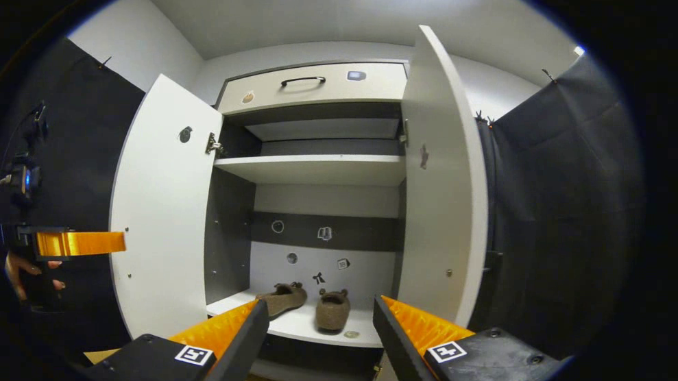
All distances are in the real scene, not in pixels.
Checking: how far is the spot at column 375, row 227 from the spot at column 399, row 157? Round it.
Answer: 0.31 m
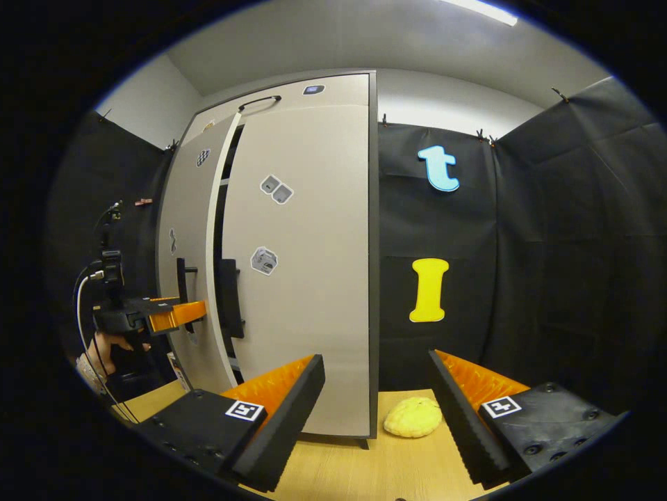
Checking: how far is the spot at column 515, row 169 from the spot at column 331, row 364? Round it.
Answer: 1.22 m
